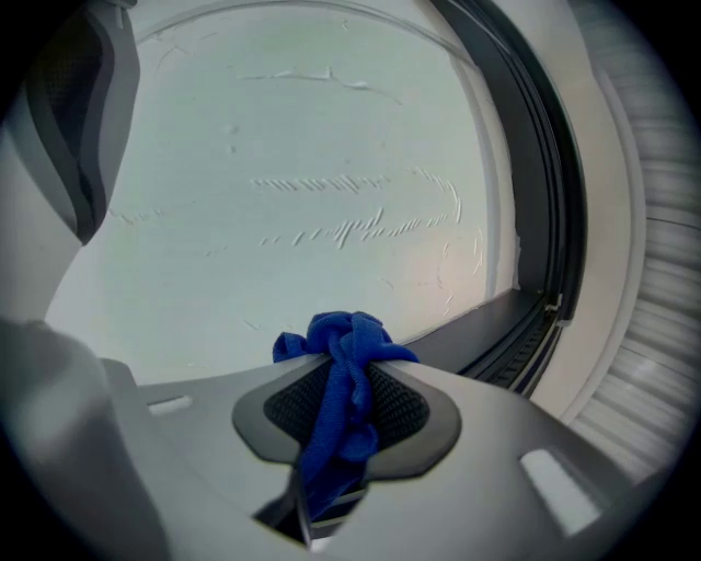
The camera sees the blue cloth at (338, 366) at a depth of 10 cm.
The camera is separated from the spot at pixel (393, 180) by 12 cm.
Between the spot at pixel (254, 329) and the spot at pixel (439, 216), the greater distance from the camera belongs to the spot at pixel (439, 216).
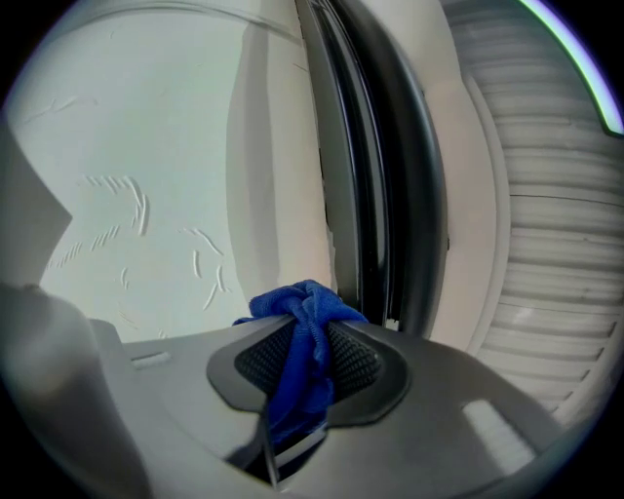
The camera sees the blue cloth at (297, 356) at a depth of 9 cm.
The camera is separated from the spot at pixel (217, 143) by 9 cm.
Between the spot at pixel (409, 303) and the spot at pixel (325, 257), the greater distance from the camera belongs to the spot at pixel (325, 257).
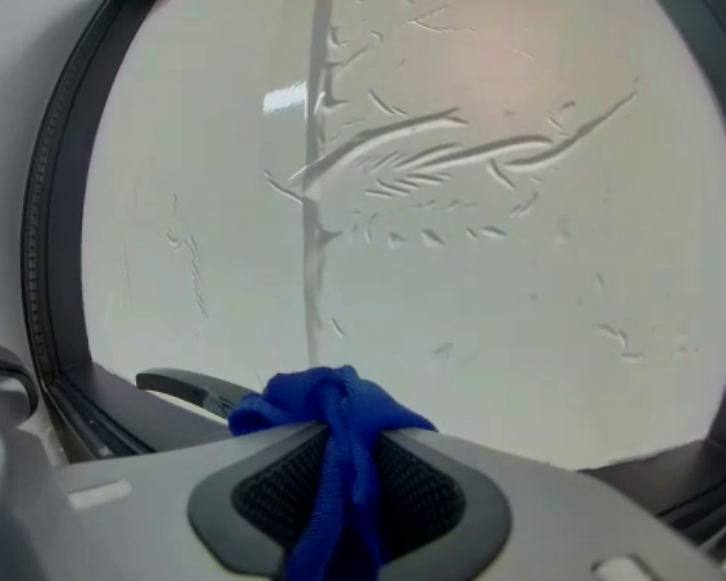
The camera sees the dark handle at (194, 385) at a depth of 10 cm.
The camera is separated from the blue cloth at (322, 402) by 10 cm.
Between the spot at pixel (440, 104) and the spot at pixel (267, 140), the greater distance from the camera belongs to the spot at pixel (267, 140).
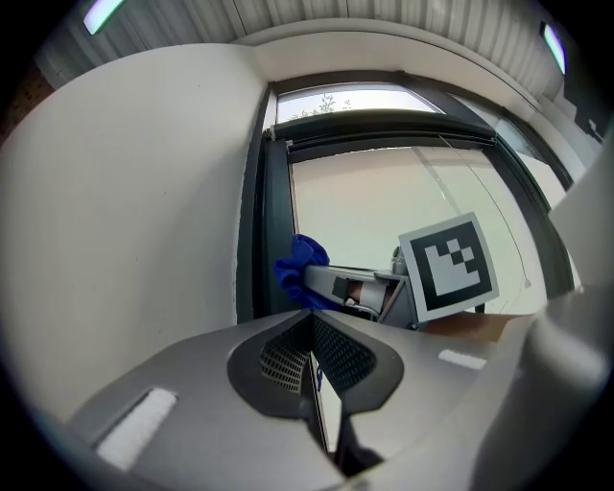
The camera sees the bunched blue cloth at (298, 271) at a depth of 16 cm.
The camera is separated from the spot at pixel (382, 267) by 26 cm.
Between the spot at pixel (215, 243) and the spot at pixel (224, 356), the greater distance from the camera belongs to the spot at pixel (215, 243).
